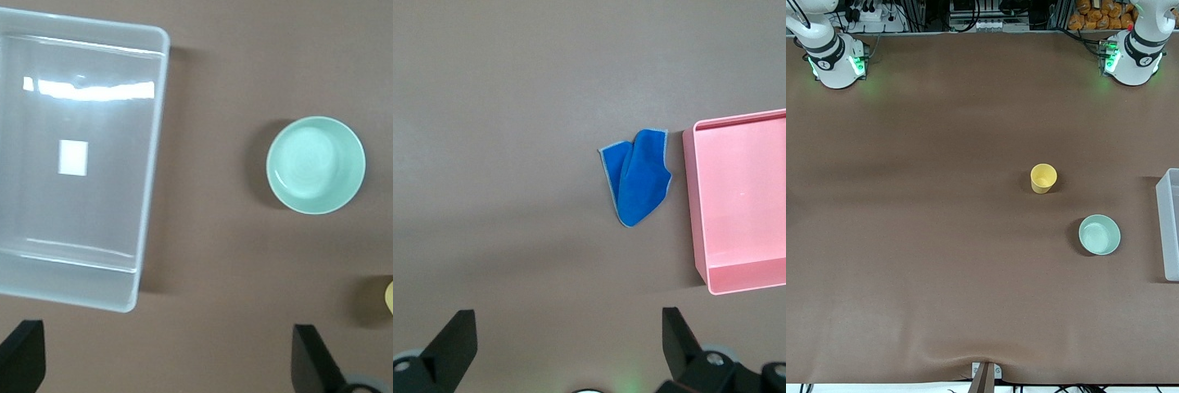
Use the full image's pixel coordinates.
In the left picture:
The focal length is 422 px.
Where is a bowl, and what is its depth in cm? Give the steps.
Pixel: (317, 163)
Edges: (266, 165), (365, 165)
Size in pixels = 365 - 266 = 99 px
True size ≈ 12.1 cm
Depth = focal length · true size / size in pixels = 422 · 12.1 / 99 = 51.6 cm
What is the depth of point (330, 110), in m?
0.547
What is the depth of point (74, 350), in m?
0.604
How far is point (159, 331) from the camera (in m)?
0.596
